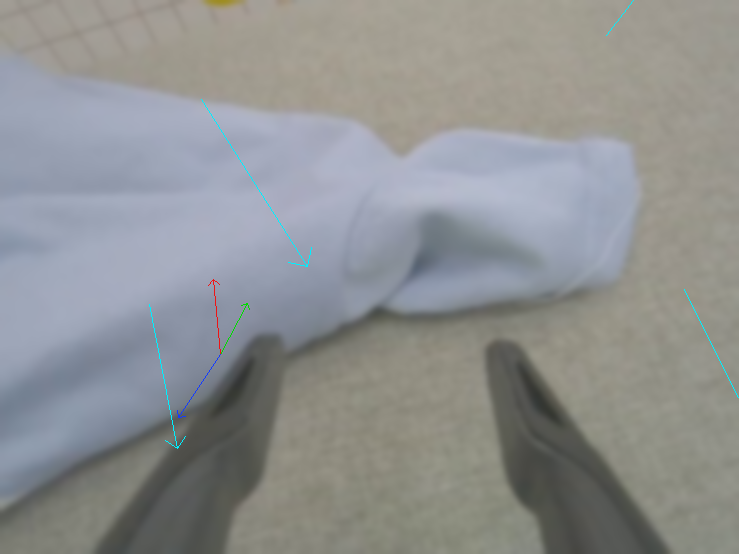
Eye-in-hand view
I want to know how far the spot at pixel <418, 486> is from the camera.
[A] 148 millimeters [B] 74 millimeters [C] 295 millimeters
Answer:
[A]
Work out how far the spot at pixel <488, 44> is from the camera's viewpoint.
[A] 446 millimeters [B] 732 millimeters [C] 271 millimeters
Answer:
[C]
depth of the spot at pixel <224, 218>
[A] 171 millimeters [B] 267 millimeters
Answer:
[A]
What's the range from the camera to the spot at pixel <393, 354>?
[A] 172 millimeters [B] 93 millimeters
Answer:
[A]
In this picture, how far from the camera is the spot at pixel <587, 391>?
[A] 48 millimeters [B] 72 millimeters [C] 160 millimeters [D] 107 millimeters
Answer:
[C]
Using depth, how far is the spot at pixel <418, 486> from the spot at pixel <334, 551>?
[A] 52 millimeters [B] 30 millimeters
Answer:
[B]
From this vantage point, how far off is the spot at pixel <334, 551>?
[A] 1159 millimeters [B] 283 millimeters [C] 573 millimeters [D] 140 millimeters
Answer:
[D]
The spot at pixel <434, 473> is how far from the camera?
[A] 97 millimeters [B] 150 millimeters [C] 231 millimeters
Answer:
[B]
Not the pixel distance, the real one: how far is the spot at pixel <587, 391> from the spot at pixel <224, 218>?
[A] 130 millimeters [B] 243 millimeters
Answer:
[A]
